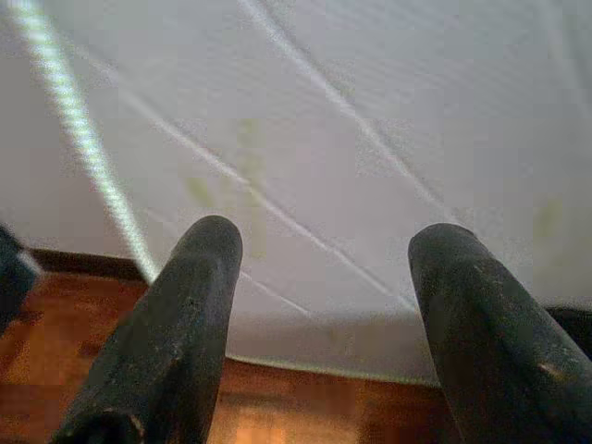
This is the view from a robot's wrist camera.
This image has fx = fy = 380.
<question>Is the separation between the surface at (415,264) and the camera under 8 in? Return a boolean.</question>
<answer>true</answer>
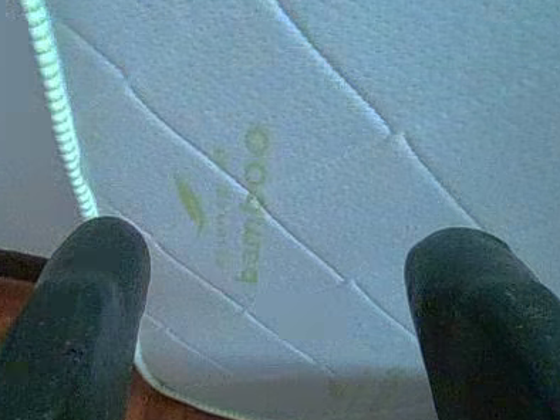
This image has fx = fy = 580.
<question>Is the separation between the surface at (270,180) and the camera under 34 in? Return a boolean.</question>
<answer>true</answer>
